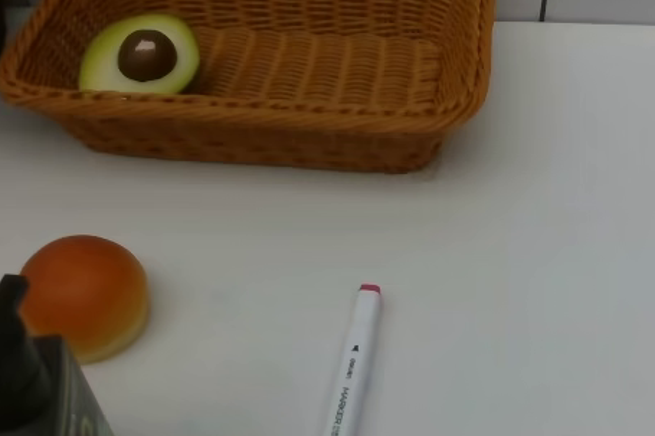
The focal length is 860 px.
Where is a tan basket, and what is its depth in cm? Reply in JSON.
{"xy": [347, 52], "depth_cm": 64.3}
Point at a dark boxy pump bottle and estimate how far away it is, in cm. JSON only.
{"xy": [20, 390], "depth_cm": 31.4}
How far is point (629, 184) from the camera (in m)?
0.54
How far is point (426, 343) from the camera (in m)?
0.47
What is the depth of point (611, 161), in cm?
55.9
